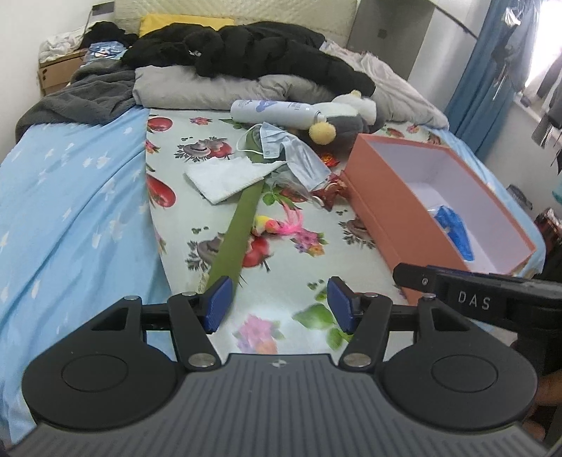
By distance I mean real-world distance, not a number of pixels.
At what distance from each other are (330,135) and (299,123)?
0.245ft

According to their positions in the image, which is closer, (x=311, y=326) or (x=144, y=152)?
(x=311, y=326)

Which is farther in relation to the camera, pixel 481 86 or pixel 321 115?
pixel 481 86

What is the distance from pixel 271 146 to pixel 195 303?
450 millimetres

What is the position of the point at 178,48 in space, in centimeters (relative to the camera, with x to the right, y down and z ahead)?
(-33.4, -56.7, 67.8)

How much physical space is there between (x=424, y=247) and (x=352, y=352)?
334 millimetres

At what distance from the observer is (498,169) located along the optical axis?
191.8 centimetres

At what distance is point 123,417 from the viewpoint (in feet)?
0.113

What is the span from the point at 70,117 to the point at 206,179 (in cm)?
52.0

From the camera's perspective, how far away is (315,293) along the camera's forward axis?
357 mm

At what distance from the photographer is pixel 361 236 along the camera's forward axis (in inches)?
17.84

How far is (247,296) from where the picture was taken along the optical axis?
33.5 cm

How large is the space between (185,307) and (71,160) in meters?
0.575

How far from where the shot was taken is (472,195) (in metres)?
0.508

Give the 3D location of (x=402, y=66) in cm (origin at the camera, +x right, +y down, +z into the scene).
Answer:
(106.9, -135.8, 183.4)

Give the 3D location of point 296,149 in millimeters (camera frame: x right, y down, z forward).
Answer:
(32, -144, 506)

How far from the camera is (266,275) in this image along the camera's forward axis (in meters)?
0.363

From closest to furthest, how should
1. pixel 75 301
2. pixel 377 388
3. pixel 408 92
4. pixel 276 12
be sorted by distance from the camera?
pixel 377 388 → pixel 75 301 → pixel 408 92 → pixel 276 12

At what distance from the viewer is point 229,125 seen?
2.060 ft

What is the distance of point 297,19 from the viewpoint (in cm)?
160.5

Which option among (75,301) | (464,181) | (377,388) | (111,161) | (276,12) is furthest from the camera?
(276,12)

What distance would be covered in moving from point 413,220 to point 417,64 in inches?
83.70
